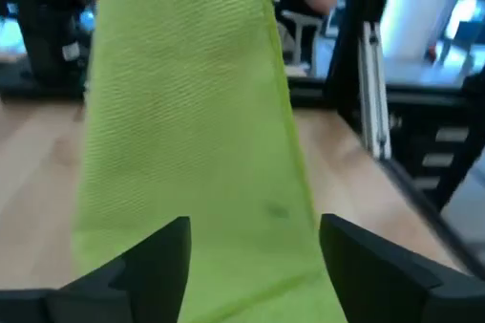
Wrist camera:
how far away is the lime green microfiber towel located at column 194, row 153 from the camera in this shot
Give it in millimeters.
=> 179
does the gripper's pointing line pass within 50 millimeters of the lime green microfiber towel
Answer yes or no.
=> yes
